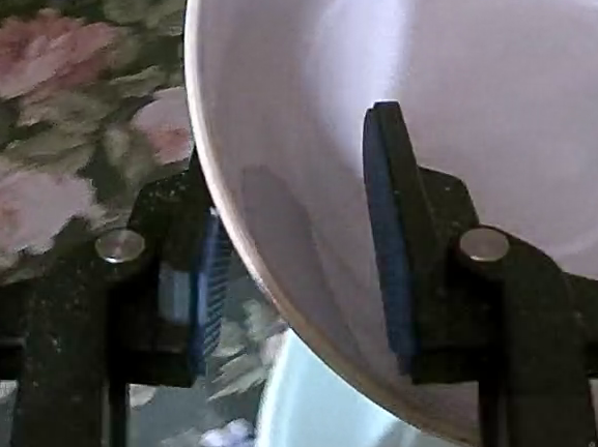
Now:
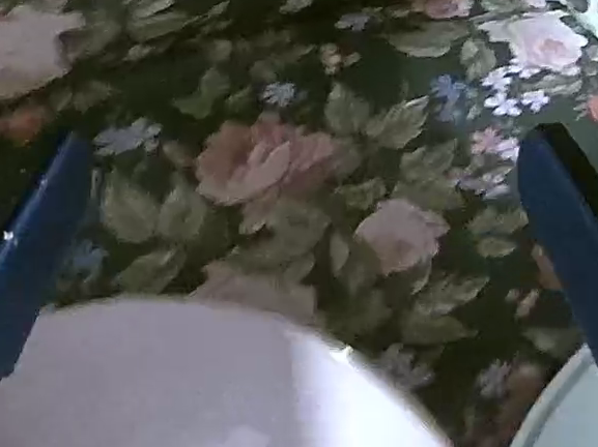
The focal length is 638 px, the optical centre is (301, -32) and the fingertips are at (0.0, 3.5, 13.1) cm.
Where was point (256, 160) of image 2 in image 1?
[35, 53]
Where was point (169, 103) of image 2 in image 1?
out of view
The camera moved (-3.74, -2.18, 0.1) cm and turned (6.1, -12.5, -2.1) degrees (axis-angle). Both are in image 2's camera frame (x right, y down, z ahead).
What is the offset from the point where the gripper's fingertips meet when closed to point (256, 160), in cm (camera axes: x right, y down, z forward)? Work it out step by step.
In image 1: (35, 53)
Lens distortion: too large to triangulate
Estimated depth ≈ 25.7 cm
Right of the camera ≈ -1.9 cm
Down from the camera ≈ 8.0 cm
From the fingertips = (right, down, depth) − fingertips = (-1.9, 8.0, 25.7) − (0.0, 3.5, 13.1) = (-1.9, 4.5, 12.6) cm
Between the fingers? no
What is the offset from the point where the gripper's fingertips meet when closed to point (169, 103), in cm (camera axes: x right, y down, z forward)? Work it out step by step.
In image 1: out of view, so can't triangulate
Estimated depth ≈ 27.9 cm
Right of the camera ≈ -6.0 cm
Down from the camera ≈ 6.1 cm
From the fingertips = (right, down, depth) − fingertips = (-6.0, 6.1, 27.9) − (0.0, 3.5, 13.1) = (-6.0, 2.6, 14.8) cm
Between the fingers? no
